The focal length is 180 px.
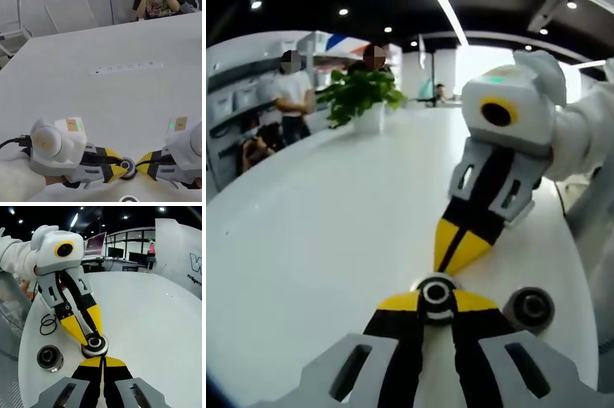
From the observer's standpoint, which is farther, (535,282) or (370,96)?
(370,96)

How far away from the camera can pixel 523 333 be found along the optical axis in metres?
0.047

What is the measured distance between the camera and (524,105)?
3.36 inches

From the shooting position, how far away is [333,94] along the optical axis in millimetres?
573

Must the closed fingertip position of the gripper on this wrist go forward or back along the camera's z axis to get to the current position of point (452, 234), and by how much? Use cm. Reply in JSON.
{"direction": "forward", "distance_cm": 2.7}

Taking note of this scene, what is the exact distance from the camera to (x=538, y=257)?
0.149m

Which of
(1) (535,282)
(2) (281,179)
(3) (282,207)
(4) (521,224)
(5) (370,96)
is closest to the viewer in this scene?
(1) (535,282)

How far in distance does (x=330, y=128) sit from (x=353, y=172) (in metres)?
0.958

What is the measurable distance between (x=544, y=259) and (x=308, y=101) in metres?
2.010

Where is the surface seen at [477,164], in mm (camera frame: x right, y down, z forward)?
(59, -35, 148)

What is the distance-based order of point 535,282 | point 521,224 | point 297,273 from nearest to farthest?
1. point 535,282
2. point 297,273
3. point 521,224

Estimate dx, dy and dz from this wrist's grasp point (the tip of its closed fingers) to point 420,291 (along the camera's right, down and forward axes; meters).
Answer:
(-0.012, 0.001, 0.005)

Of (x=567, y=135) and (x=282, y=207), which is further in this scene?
(x=282, y=207)

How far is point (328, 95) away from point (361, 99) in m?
0.161

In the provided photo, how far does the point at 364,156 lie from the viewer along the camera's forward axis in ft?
1.466

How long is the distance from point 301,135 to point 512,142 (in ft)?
6.173

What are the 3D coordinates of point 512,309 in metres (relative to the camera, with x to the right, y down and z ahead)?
(0.071, 0.076, 0.097)

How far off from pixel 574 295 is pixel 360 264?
0.218m

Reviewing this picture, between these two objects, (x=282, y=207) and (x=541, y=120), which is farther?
(x=282, y=207)

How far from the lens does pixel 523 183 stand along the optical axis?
0.394ft

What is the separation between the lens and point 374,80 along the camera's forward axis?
1.825 ft

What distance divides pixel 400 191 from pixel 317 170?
26.1 centimetres

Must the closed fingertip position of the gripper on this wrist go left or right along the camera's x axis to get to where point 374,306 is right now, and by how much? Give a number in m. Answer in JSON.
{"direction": "left", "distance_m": 0.050}

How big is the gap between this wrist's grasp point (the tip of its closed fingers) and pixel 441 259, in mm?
33

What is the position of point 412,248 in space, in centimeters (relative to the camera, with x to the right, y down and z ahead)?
(0.2, 4.6, 18.3)

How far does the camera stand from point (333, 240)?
202 mm

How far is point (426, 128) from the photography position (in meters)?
0.686
